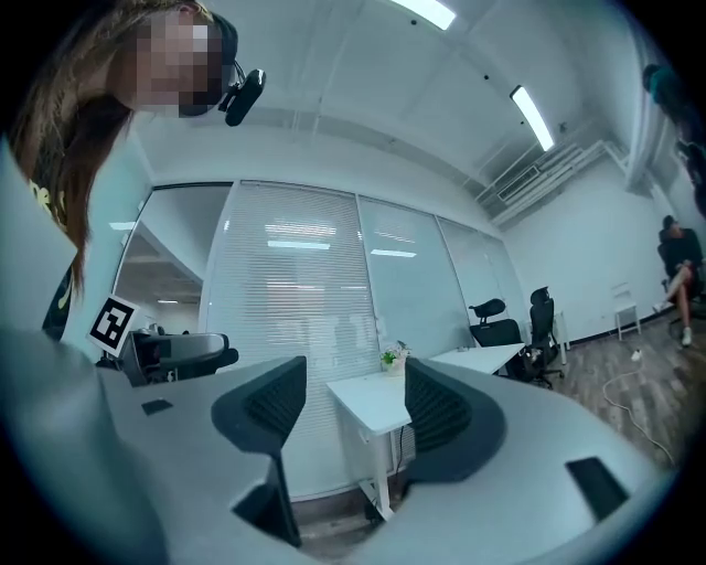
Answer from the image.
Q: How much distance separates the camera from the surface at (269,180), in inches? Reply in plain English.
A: Relative to the camera, the surface at (269,180) sits at a depth of 48.7 in.
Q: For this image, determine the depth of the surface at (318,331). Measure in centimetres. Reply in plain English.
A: Along the camera's viewing axis, the surface at (318,331) is 98.6 cm out.
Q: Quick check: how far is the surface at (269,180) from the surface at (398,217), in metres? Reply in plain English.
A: Measured point to point, the surface at (269,180) and the surface at (398,217) are 1.300 m apart.
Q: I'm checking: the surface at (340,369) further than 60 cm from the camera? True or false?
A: True
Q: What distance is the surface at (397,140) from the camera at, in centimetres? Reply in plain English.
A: The estimated depth of the surface at (397,140) from the camera is 195.9 cm.
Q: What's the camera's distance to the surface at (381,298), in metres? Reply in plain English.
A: The estimated depth of the surface at (381,298) from the camera is 1.224 m.
